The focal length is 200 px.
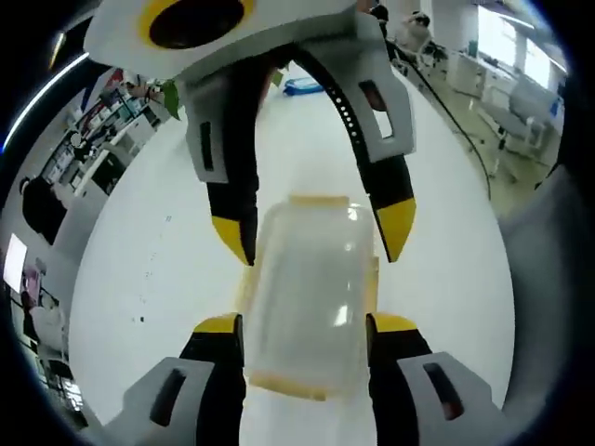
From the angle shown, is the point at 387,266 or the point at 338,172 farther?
the point at 338,172

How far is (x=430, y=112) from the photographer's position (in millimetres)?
372

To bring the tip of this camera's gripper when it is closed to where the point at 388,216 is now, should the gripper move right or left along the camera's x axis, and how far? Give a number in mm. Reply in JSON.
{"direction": "right", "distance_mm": 45}

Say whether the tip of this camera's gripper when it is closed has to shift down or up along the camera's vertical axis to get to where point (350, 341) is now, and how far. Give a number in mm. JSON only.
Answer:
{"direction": "down", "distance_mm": 78}

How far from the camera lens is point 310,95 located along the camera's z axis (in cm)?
50.4

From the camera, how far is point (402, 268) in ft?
0.693

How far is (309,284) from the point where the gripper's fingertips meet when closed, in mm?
103

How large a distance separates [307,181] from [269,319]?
0.210m

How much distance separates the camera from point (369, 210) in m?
0.262

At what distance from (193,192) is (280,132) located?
0.229m

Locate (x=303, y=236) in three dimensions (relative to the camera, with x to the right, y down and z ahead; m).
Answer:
(0.000, 0.018, 0.259)

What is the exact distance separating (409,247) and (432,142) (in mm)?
250

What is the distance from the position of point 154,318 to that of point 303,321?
0.250 meters

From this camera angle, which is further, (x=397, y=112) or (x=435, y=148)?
(x=435, y=148)

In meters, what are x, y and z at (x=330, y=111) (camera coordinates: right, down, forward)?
(0.066, -0.270, 0.423)

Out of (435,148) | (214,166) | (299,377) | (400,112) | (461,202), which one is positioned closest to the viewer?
(400,112)

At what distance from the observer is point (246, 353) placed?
189mm

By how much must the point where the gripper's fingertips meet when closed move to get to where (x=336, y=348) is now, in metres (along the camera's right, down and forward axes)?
(0.038, 0.085, 0.054)

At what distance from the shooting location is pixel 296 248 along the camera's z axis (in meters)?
0.253

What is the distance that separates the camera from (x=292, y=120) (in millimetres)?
429

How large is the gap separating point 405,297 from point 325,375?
125 millimetres

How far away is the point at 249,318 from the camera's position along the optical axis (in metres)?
0.213

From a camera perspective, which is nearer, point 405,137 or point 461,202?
point 405,137

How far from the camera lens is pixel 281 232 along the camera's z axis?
269mm

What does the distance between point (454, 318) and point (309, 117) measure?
479 millimetres

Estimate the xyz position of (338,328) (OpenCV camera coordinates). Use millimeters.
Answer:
(39, 115, 191)

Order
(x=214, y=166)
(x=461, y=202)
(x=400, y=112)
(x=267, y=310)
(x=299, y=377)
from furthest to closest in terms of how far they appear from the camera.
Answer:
(x=461, y=202) → (x=267, y=310) → (x=299, y=377) → (x=214, y=166) → (x=400, y=112)
